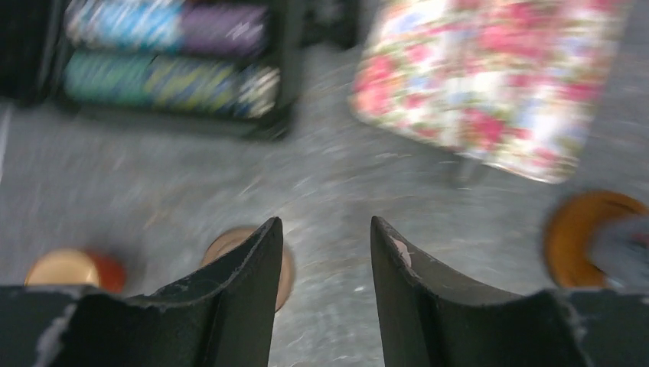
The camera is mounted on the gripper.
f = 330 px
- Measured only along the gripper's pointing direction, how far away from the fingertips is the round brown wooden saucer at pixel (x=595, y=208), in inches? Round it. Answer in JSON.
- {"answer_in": 4}
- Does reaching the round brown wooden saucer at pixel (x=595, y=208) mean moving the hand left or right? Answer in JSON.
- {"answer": "right"}
